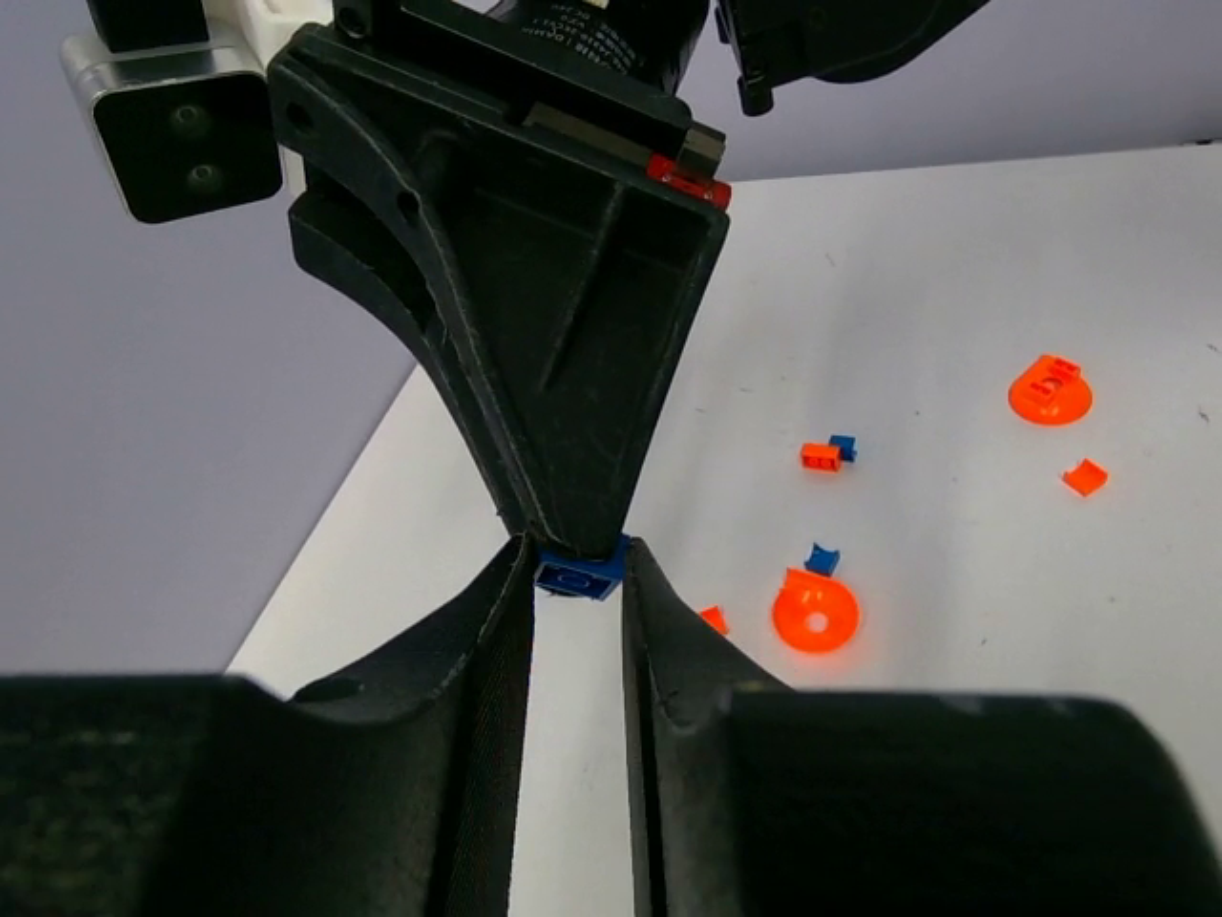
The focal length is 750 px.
- Suppose the robot is aiming for the tiny blue brick at (846, 444) but is positioned above the blue lego at (558, 574) by mistake. To fix this, should it move left or right?
= right
- Turned a quarter turn counterclockwise, would the blue lego at (558, 574) sit above the orange disc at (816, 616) in the picture?
= no
- If the true camera distance of the blue lego at (558, 574) were mistakenly recorded as the distance of the orange disc, would the recorded value for the orange disc be too high or too low?
= too low
- If a depth image from this camera shows near things brighter, would the orange disc appear darker than the blue lego at (558, 574)?
= yes
- Should a person facing the camera turn right to look at the orange disc?
= no
